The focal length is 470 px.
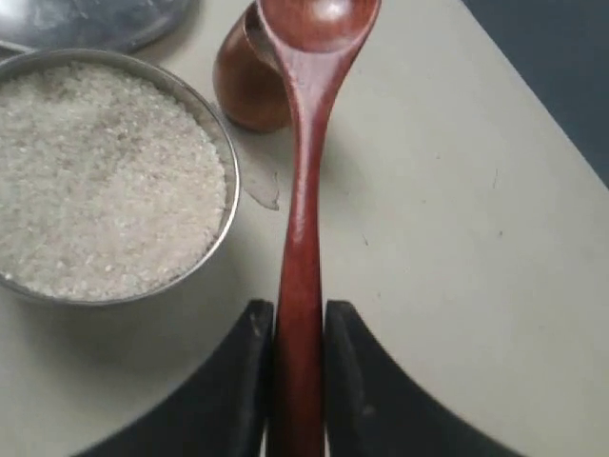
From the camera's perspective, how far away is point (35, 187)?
22.7 centimetres

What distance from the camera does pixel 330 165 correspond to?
376 millimetres

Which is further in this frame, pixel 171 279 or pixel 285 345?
pixel 171 279

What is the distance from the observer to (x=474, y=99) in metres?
0.483

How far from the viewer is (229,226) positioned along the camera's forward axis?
0.820ft

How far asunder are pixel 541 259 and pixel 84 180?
15.50 inches

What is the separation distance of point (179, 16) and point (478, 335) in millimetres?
338

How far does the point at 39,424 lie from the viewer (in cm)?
24.1

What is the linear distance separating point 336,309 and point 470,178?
36.5 cm

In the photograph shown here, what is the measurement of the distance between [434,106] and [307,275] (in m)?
0.385

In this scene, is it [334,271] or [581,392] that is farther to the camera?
[581,392]

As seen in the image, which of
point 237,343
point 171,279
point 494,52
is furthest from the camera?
point 494,52

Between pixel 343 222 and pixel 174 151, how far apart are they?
146 millimetres

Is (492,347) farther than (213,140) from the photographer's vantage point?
Yes

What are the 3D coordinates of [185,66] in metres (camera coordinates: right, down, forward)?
(-0.088, -0.106, 0.351)

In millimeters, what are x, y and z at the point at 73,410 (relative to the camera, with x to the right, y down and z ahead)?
(-121, 106, 249)

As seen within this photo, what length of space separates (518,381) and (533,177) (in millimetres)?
205

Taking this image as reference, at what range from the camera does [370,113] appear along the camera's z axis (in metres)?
0.415

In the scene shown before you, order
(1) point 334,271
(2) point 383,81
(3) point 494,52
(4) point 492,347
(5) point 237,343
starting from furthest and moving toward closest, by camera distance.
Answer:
1. (3) point 494,52
2. (2) point 383,81
3. (4) point 492,347
4. (1) point 334,271
5. (5) point 237,343

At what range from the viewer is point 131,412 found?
10.22 inches

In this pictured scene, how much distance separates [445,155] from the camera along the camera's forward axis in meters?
0.436

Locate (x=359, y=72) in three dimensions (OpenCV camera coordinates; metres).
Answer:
(0.051, -0.124, 0.428)

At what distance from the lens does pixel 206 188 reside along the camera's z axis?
26.5cm
